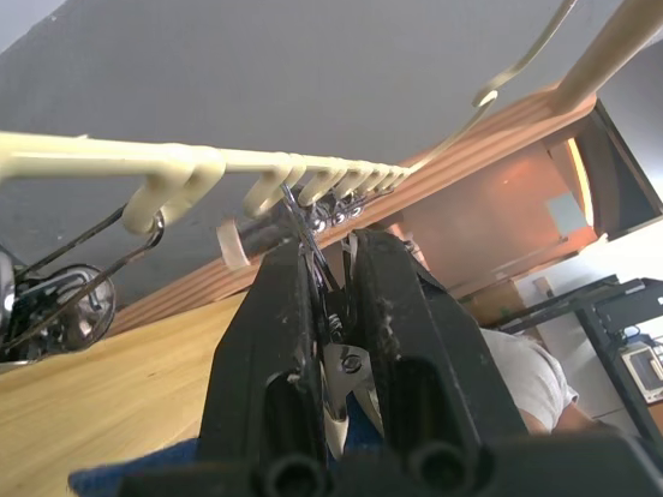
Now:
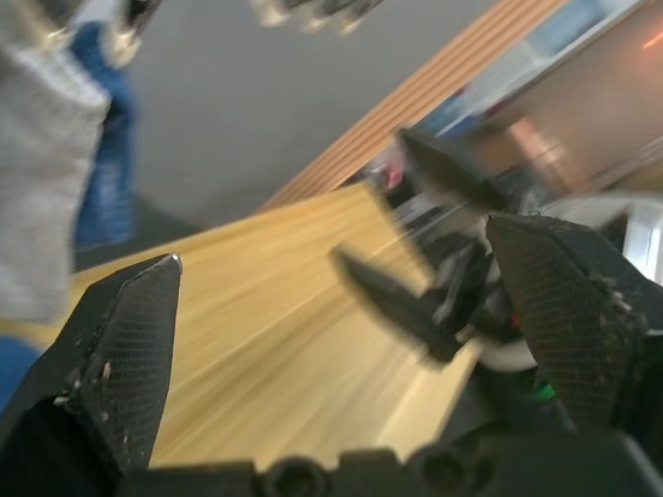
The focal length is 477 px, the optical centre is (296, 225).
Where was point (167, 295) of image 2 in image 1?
on the gripper
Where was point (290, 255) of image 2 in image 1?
[158, 382]
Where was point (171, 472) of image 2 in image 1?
on the gripper
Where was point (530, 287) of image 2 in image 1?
on the gripper
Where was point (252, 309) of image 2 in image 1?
[102, 457]
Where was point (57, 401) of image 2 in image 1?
on the gripper
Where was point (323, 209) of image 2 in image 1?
[204, 321]
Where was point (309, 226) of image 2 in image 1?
[185, 344]
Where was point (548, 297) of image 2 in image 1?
on the gripper
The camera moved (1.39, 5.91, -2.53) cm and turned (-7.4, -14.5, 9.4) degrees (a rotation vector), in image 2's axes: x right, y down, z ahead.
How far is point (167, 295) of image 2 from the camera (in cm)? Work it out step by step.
Match in image 1: it moves with the camera, so can't triangulate
Depth by eye ≈ 10.2 cm
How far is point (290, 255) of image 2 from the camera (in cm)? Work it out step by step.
Match in image 1: (158, 382)
Lens distortion: small
Without the rotation = (158, 382) rotated by (7.4, 14.5, -9.4) degrees = (305, 322)
Parallax in y = 322 − 255 = 67 px
Pixels from centre = 322 − 225 = 97 px
Depth = (focal length × move down − pixels from centre × move ahead) ÷ parallax = (477 × 5.91 − 97 × (-2.53)) ÷ 67 = (2819.07 − (-245.41)) ÷ 67 = 3064.48 ÷ 67 = 45.7 cm
